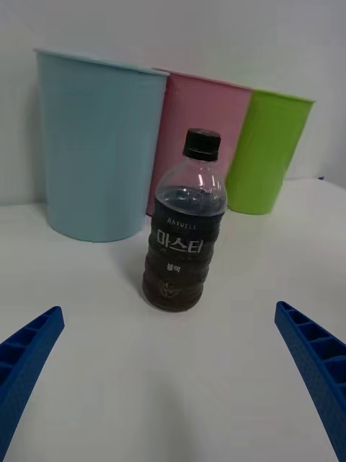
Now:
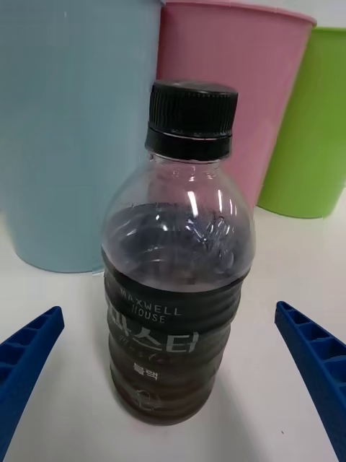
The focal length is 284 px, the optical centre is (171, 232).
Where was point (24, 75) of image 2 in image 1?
[93, 113]
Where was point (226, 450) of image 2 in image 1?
[211, 319]
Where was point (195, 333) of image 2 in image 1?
[201, 241]
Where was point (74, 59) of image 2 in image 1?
[123, 106]
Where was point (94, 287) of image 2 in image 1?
[116, 250]
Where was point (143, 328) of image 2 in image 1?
[177, 238]
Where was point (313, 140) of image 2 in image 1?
[256, 159]
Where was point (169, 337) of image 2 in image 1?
[191, 242]
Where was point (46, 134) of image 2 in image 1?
[99, 147]
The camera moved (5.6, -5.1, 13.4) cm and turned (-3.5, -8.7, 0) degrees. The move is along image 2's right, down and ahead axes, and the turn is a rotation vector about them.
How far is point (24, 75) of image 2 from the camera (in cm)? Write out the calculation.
Match in image 1: (93, 113)
Lens distortion: small
Without the rotation = (93, 113) rotated by (3.5, 8.7, 0) degrees = (136, 96)
Disparity in x = 136 - 24 = 112 px
Pixels from centre = 136 - 171 = -35 px
Depth = (focal length * move right - pixels from centre * move ahead) / disparity = (284 * 5.6 - (-35) * 13.4) / 112 = (1590.4 - (-469)) / 112 = 2059.4 / 112 = 18.4 cm
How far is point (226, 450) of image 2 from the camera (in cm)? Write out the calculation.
Match in image 1: (211, 319)
Lens distortion: small
Without the rotation = (211, 319) rotated by (3.5, 8.7, 0) degrees = (255, 303)
Disparity in y = 303 - 450 = -147 px
Pixels from centre = 303 - 232 = 71 px
Depth = (focal length * move down - pixels from centre * move ahead) / disparity = (284 * (-5.1) - 71 * 13.4) / (-147) = (-1448.4 - 951.4) / (-147) = -2399.8 / (-147) = 16.3 cm
